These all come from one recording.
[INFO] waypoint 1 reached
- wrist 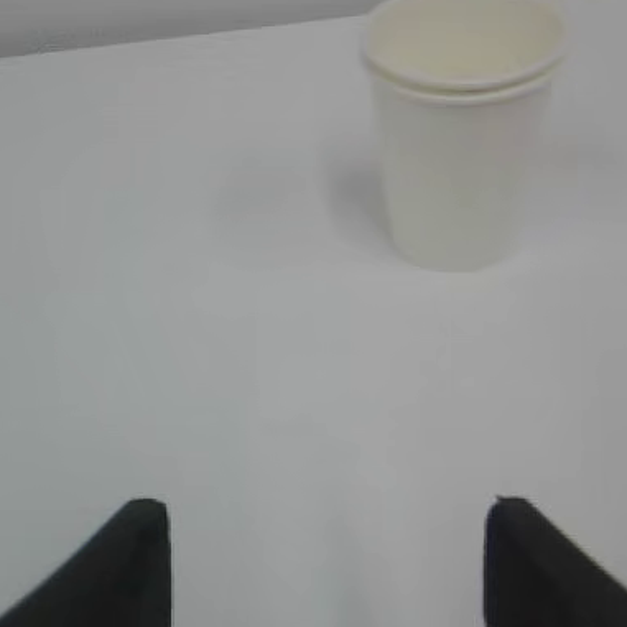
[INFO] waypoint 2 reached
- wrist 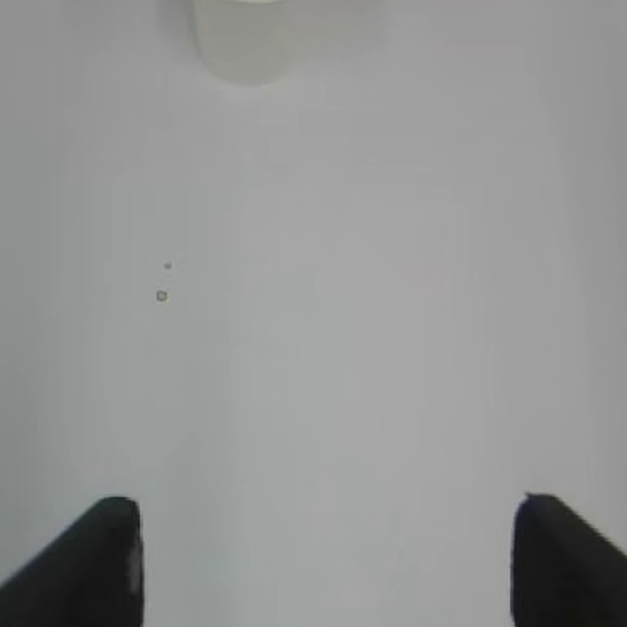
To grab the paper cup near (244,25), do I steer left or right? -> left
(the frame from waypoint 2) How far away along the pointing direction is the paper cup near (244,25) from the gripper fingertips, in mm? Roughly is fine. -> 348
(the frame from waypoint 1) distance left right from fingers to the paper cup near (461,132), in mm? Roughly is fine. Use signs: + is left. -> -46
